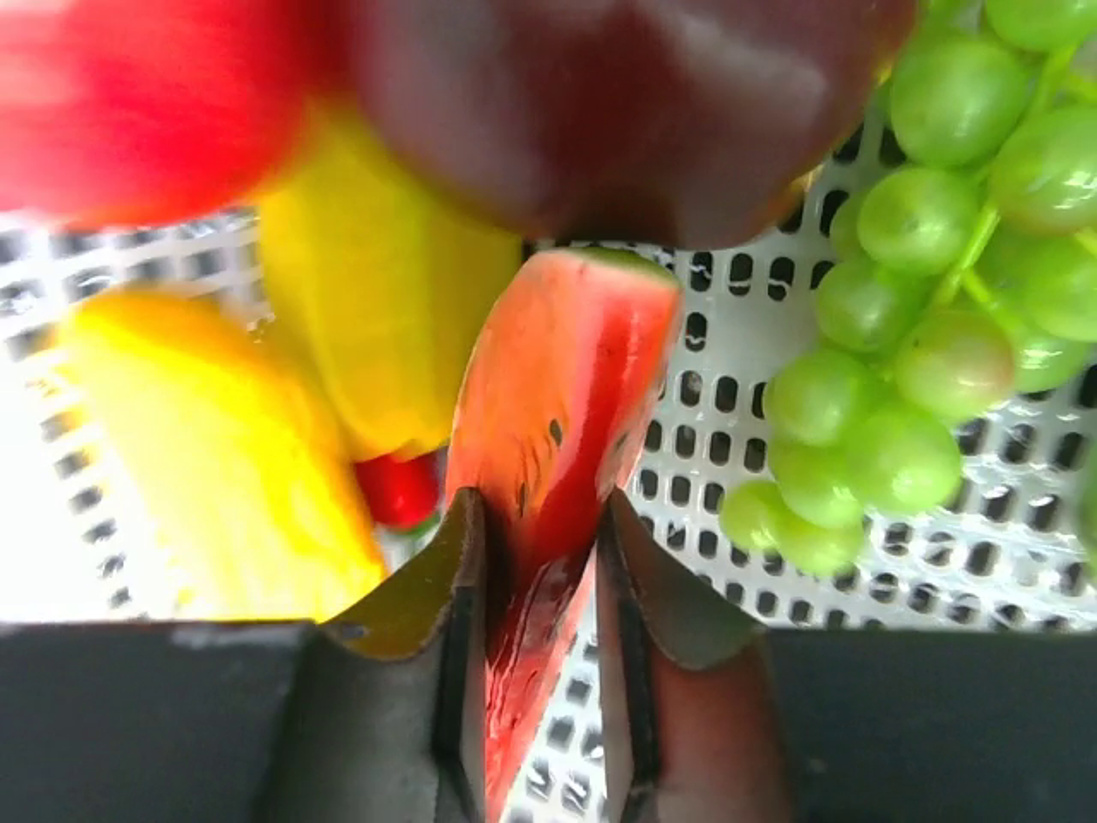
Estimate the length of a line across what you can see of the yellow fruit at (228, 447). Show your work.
Real size ≈ 4.5 cm
Edge pixels: (144, 496), (317, 397)
Apparent size = √((317 - 144)² + (496 - 397)²) = 199 px
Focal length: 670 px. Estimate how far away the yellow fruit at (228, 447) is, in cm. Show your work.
Depth = focal length · real size / apparent size = 670 · 4.5 / 199 = 15.2 cm
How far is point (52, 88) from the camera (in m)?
0.100
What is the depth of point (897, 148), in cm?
13.3
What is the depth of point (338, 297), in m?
0.145
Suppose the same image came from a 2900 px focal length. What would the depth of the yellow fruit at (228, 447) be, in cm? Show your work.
Depth = focal length · real size / apparent size = 2900 · 4.5 / 199 = 65.6 cm
